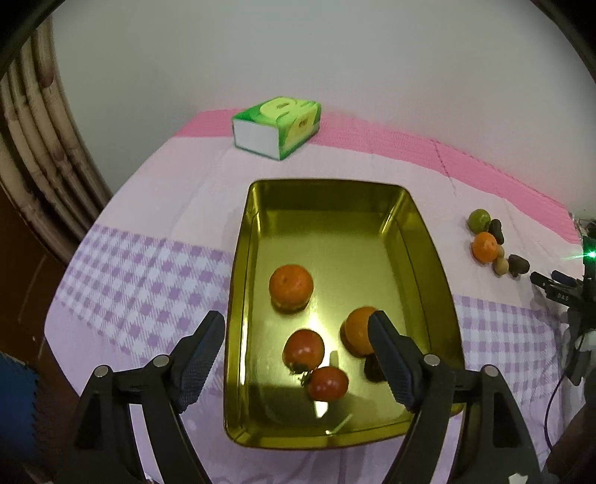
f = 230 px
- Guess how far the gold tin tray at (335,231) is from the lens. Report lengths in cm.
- 25.3 cm
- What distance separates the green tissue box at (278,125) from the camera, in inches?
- 11.3 in
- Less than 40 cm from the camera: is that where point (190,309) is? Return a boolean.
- true
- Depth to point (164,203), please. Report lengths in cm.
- 27.9 cm
